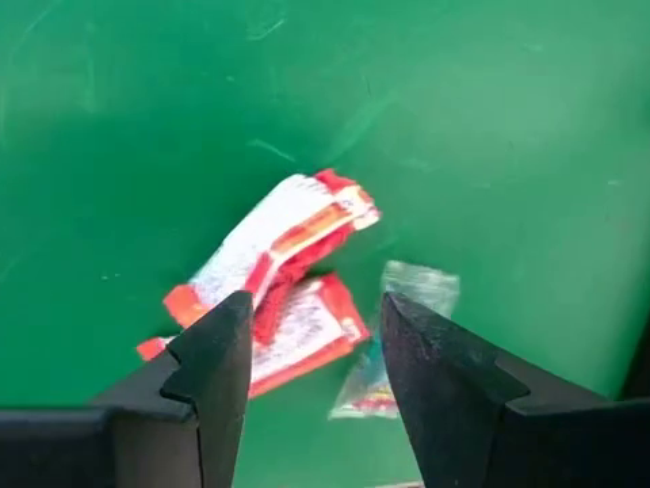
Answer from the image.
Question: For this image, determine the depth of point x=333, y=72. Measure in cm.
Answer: Roughly 15.0 centimetres from the viewpoint.

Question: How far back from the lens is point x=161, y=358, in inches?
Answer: Close to 2.7 inches.

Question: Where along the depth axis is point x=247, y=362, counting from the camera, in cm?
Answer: Its depth is about 9.3 centimetres.

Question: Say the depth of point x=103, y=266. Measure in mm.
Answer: 155 millimetres or so.

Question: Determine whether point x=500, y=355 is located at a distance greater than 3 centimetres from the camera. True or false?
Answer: True.

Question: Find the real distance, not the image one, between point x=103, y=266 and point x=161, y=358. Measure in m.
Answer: ~0.103 metres

